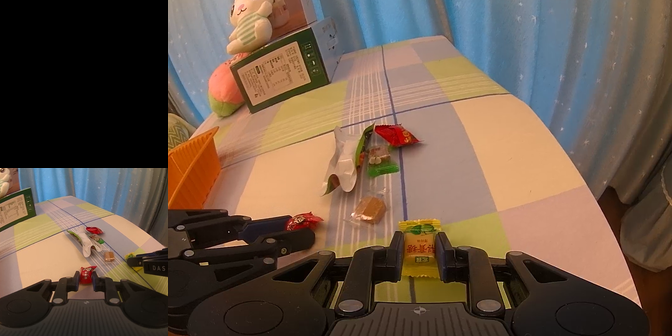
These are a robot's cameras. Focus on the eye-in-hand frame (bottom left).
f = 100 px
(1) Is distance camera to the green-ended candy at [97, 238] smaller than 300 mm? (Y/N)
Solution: Y
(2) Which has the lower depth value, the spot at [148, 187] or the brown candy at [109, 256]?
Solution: the brown candy at [109, 256]
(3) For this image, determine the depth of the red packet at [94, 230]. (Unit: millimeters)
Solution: 259 mm
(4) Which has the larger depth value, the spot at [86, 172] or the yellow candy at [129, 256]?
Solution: the spot at [86, 172]
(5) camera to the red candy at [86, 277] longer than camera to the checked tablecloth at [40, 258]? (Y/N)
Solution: N
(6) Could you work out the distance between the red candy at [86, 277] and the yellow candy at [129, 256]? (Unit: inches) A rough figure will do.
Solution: 4 in
